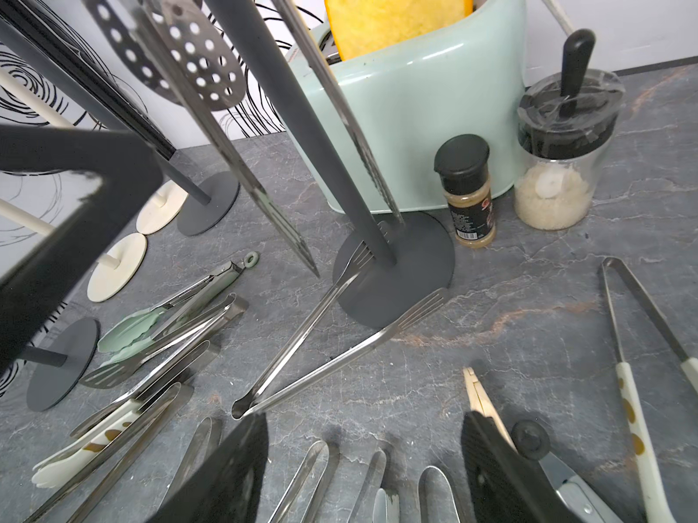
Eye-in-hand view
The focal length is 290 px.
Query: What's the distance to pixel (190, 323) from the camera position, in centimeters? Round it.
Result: 41 centimeters
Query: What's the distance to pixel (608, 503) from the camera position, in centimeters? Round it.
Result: 18 centimeters
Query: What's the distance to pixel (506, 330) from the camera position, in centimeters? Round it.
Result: 25 centimeters
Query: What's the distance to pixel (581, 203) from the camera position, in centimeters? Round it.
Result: 24 centimeters
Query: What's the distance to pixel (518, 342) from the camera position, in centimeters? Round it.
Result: 24 centimeters
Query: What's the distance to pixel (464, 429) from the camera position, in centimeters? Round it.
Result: 9 centimeters
